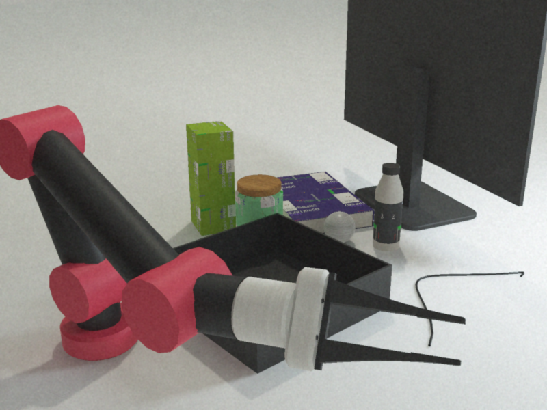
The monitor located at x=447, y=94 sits 48.6 inches from the camera.
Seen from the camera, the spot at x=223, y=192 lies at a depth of 49.4 inches.
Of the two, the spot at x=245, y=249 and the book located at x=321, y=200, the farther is the book located at x=321, y=200.
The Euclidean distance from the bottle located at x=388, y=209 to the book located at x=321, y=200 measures 7.7 inches.
